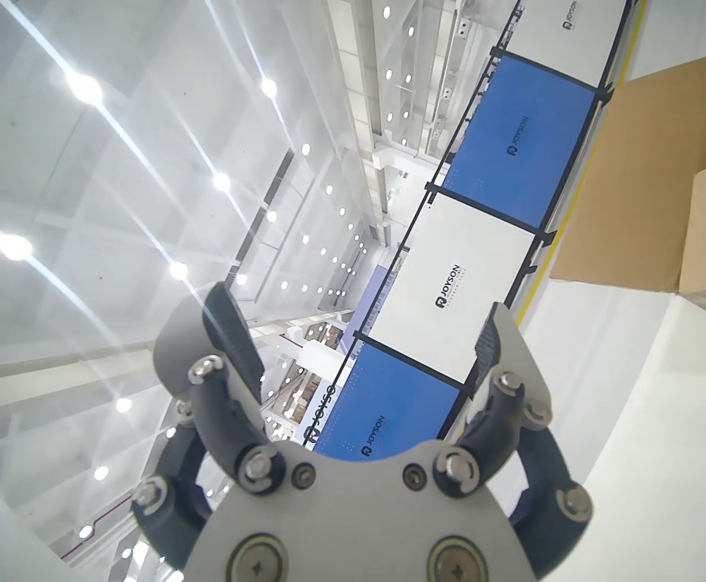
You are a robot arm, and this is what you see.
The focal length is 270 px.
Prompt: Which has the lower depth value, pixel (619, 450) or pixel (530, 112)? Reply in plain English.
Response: Of pixel (530, 112) and pixel (619, 450), the one nearer the lens is pixel (619, 450).

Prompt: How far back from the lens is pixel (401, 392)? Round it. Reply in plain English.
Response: The distance between the lens and pixel (401, 392) is 2.3m.

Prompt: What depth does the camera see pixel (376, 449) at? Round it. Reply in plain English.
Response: Measured from the camera, pixel (376, 449) is 2.3m away.

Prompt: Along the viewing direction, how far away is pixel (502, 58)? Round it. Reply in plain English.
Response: Along the camera's viewing axis, pixel (502, 58) is 2.3m out.

